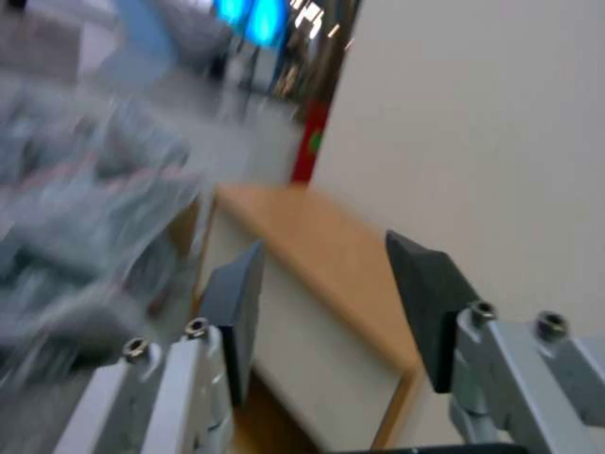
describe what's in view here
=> A two-fingered gripper with dark pads is open in front of a low white unit with a wood-coloured top, next to a plain pale wall, with crumpled greyish plastic on the left and a blurry room behind.
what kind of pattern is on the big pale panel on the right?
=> none, it's plain
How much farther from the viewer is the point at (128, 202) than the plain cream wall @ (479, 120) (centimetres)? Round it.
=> Approximately 22 centimetres
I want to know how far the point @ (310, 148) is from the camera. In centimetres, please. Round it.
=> Approximately 103 centimetres
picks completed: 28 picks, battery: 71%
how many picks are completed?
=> 28 picks are completed.
